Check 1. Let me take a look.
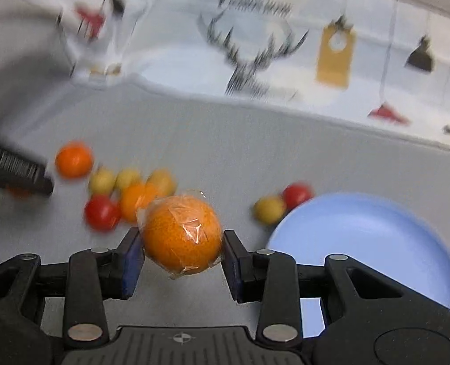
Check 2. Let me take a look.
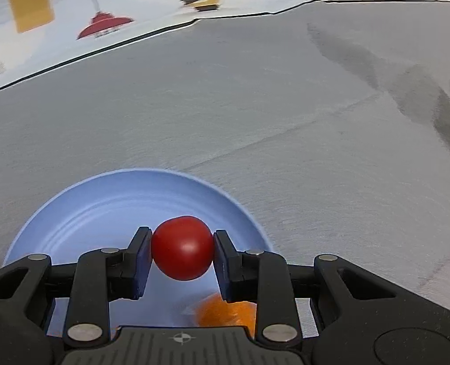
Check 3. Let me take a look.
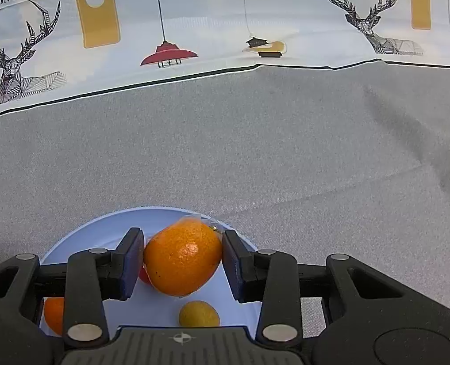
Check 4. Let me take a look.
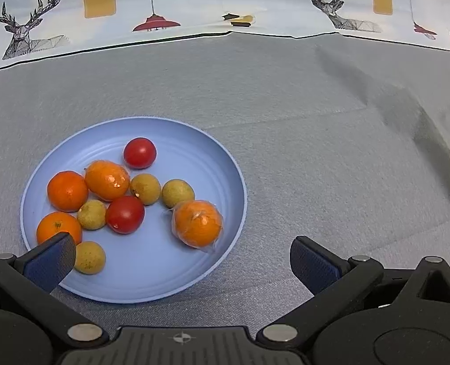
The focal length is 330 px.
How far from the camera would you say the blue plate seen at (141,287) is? 24.4 centimetres
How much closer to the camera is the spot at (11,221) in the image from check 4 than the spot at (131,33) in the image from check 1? 29.1 centimetres
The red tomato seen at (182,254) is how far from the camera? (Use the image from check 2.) 12.8 centimetres
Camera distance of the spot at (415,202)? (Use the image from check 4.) 32.4 centimetres
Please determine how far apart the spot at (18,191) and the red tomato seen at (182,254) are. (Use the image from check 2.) 22.3 centimetres
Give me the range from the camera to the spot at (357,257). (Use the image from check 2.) 24.5 centimetres
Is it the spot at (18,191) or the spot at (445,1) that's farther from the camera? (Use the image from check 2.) the spot at (445,1)
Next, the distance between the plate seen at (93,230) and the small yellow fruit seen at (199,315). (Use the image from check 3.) 11.3 centimetres
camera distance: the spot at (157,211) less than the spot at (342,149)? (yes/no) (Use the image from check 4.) yes
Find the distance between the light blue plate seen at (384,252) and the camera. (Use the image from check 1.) 28.9 centimetres
